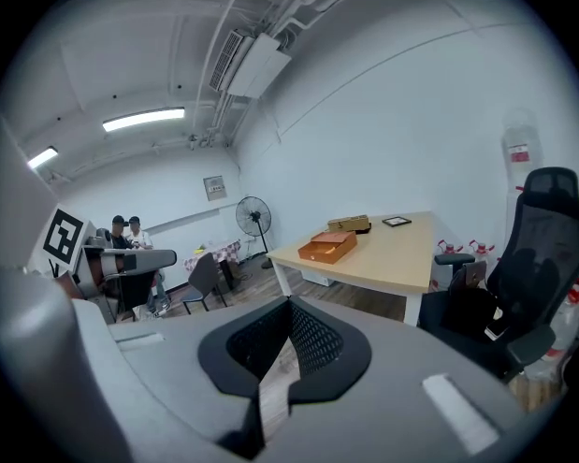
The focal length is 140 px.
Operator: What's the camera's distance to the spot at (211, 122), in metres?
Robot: 2.24
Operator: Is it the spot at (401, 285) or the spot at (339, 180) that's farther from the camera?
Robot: spot at (339, 180)
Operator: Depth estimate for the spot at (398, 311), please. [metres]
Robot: 0.90
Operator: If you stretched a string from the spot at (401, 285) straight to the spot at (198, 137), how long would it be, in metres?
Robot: 3.81
